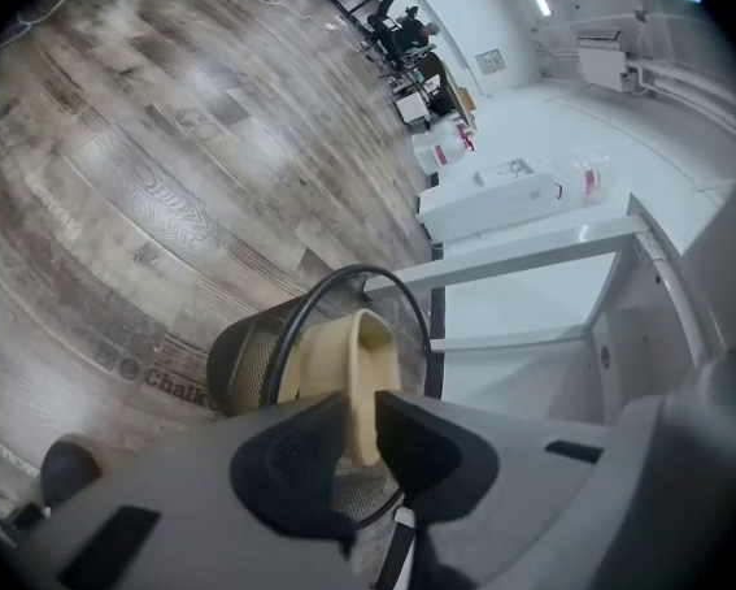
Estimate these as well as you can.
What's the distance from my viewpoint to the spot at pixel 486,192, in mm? 960 mm.
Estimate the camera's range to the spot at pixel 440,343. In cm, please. 87.0 cm.
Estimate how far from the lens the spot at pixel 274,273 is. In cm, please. 39.0 cm.
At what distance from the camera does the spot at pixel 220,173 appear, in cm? 30.6 cm.
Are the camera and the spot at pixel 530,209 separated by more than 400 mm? Yes.
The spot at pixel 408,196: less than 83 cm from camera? No.
